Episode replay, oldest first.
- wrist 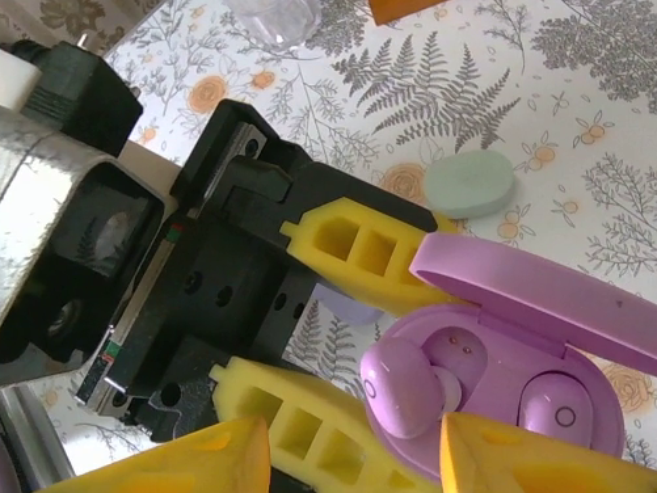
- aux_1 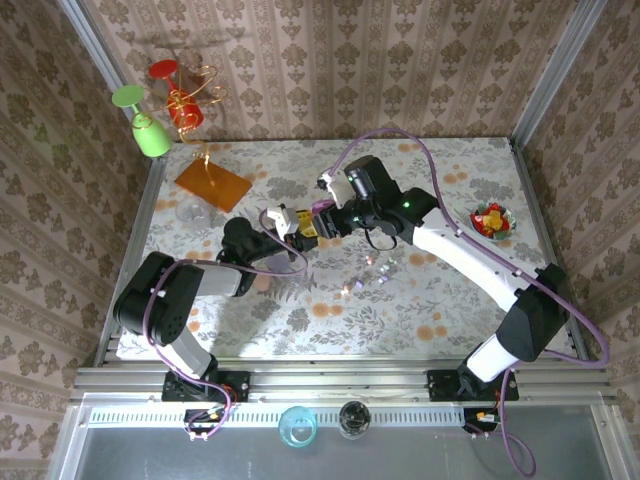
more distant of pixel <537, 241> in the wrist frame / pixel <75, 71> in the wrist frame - Pixel <537, 241> in the wrist frame.
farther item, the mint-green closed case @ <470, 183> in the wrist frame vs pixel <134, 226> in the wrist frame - The mint-green closed case @ <470, 183> in the wrist frame.
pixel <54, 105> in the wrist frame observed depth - 9.0 centimeters.
